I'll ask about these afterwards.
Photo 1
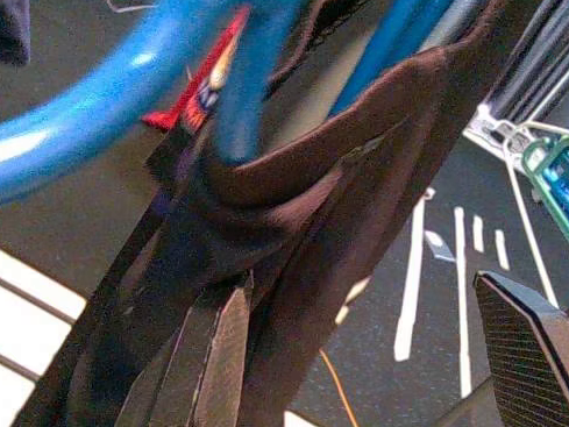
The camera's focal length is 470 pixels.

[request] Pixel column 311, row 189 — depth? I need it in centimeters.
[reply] 8.8
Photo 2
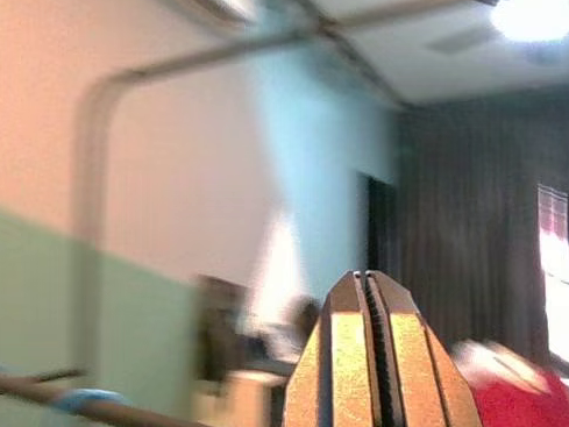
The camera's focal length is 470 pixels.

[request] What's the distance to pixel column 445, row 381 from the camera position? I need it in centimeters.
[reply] 7.2
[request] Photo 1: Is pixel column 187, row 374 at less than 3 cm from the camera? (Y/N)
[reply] N
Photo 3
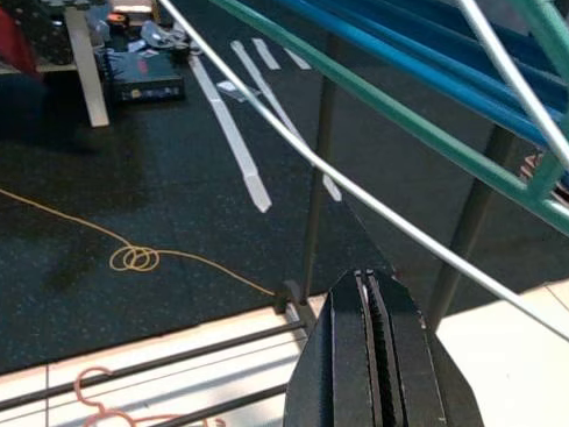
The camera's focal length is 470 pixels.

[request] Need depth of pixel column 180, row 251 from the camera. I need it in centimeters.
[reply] 103.4
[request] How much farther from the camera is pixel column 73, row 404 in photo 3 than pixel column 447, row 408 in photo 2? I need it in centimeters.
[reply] 71.1
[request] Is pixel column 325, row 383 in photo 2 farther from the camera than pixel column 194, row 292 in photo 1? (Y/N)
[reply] N
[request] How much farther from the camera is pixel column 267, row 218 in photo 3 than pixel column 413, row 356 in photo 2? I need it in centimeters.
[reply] 105.8
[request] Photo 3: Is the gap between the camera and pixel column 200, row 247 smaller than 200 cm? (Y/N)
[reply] Y
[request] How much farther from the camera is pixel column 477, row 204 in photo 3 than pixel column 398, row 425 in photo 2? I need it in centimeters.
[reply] 30.6
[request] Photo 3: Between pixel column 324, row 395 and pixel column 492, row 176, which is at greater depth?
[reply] pixel column 492, row 176
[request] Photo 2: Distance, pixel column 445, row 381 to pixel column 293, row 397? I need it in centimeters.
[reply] 2.4
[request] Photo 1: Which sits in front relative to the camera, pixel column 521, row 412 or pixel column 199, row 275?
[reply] pixel column 521, row 412
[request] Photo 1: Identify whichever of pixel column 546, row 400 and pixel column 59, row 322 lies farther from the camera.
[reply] pixel column 59, row 322
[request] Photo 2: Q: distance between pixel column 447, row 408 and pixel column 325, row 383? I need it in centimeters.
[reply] 1.9
